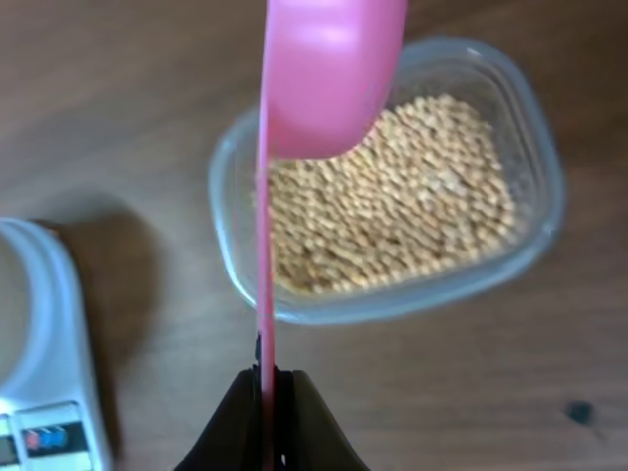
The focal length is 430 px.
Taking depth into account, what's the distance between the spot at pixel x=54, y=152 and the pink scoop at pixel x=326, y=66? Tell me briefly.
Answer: Roughly 33.8 centimeters.
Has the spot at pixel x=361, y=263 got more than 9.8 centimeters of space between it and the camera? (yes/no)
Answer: yes
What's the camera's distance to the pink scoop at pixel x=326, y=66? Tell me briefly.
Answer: 10.9 centimeters, roughly.
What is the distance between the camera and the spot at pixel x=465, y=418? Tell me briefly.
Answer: Roughly 25.2 centimeters.
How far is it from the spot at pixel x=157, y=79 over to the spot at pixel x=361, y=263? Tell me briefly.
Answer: Approximately 22.6 centimeters.
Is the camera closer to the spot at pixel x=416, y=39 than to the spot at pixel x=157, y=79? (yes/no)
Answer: yes
